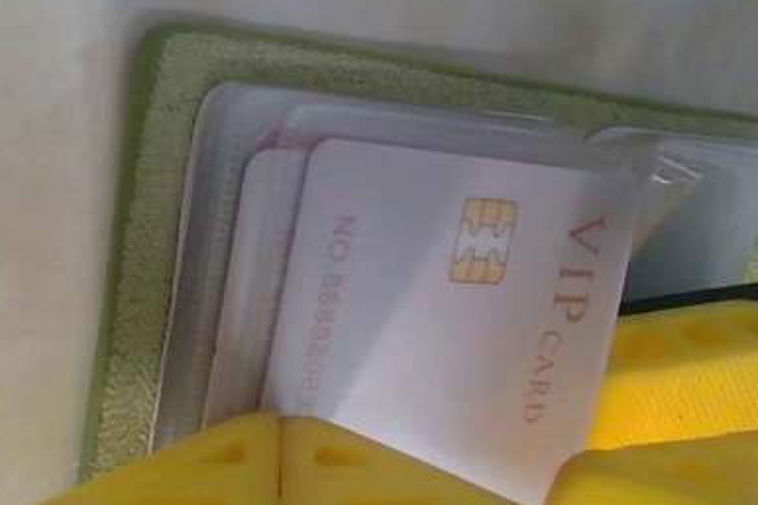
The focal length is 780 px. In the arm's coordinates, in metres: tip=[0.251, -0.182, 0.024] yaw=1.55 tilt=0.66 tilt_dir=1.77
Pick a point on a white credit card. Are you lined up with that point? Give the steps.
White credit card: pixel (444, 325)
Where the gripper would land if it went straight down: (226, 408)
Offset right in the image ≈ 0.023 m
Offset up in the image ≈ 0.011 m
Image right, in the arm's axes = (cos(yaw), sin(yaw)) = (cos(1.55), sin(1.55)) = (0.021, 1.000)
Image up, in the arm's axes = (-sin(yaw), cos(yaw)) = (-1.000, 0.021)
Move = offset right · image right + offset up · image up = 0.023 · (0.021, 1.000) + 0.011 · (-1.000, 0.021) = (-0.011, 0.023) m
Target = tip + move = (0.251, -0.182) + (-0.011, 0.023) = (0.240, -0.159) m
Distance to move = √((-0.011)² + 0.023²) = 0.025 m
Lined up (within 0.02 m)? 0.025 ≥ 0.02, so no
